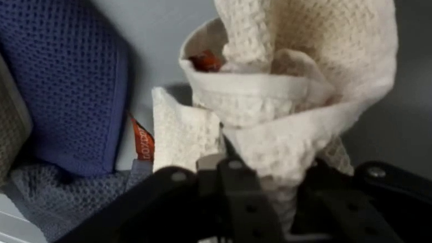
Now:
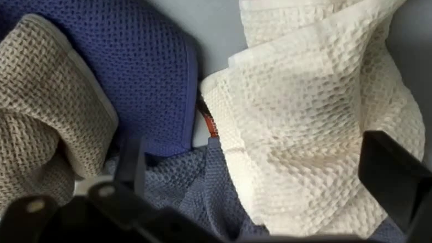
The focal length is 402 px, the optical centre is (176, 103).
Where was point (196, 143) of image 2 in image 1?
[119, 166]
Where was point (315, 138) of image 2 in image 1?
hidden
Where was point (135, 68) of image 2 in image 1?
[55, 67]
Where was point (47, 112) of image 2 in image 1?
out of view
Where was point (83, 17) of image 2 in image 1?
out of view
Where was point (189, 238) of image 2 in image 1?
on the gripper
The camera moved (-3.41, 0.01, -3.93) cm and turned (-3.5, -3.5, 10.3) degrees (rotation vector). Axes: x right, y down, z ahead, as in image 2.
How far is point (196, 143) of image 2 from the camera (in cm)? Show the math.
Match in image 1: (119, 166)
Lens distortion: small
Corrected for the turn = (119, 166) rotated by (3.5, 3.5, -10.3) degrees = (154, 148)
Disparity in x = 154 − 196 = -42 px
Pixels from centre = 154 − 176 = -22 px
Depth = (focal length × move right − pixels from centre × move ahead) / disparity = (402 × (-3.41) − (-22) × (-3.93)) / (-42) = (-1370.82 − 86.46) / (-42) = -1457.28 / (-42) = 34.7 cm
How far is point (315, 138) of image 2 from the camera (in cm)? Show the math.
Match in image 1: hidden, so can't triangulate
Depth ≈ 22.4 cm
